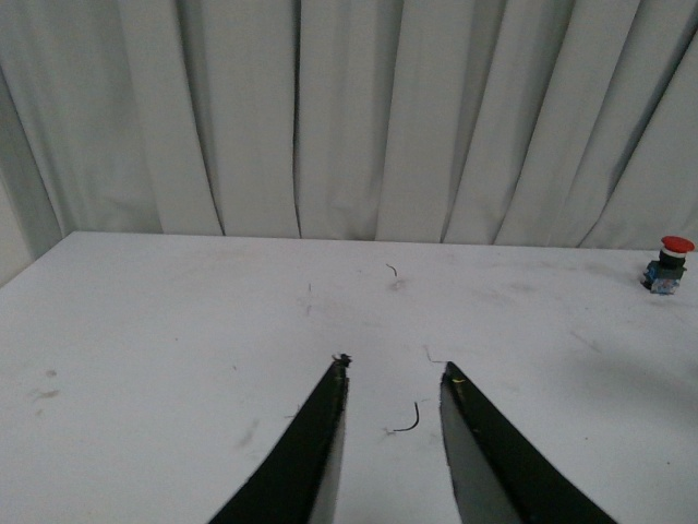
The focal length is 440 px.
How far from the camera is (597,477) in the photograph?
0.360 meters

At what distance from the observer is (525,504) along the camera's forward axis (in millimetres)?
61

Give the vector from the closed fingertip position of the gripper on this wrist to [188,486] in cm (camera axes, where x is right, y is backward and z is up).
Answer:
(-13.5, -23.7, -15.0)

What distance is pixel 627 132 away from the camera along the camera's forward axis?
22.86 inches

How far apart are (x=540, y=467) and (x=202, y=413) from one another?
385mm

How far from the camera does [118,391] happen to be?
1.377ft

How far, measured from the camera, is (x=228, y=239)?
689 millimetres

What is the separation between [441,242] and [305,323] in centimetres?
29.4

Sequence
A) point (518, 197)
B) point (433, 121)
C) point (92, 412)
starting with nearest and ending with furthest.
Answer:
point (92, 412)
point (433, 121)
point (518, 197)

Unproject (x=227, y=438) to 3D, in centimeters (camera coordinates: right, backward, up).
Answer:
(-10.6, -37.7, -14.8)

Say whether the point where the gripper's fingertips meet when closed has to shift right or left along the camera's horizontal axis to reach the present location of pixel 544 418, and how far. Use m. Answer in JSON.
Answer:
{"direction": "right", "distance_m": 0.177}

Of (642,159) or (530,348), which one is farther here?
(642,159)

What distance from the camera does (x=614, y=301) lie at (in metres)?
0.582

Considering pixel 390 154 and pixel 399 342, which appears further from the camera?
pixel 390 154

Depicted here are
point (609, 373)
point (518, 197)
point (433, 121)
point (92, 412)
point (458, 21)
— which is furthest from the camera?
point (518, 197)

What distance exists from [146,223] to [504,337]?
55.9 cm

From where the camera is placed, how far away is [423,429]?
39.4cm

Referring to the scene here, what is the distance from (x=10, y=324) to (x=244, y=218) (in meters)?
0.322

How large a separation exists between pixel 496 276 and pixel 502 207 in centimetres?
11.1

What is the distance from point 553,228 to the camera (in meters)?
0.677

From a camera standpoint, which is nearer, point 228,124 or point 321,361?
point 321,361

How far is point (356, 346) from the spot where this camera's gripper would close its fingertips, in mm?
393

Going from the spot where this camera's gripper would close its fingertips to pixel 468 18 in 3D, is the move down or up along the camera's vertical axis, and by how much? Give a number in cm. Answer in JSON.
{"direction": "up", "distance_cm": 31.2}

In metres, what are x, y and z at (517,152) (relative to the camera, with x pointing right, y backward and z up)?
(0.233, -0.601, 0.161)

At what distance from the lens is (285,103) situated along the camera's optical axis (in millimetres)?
558

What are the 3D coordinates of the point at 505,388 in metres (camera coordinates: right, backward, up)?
(0.160, -0.443, -0.123)

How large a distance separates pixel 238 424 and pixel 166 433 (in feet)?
0.203
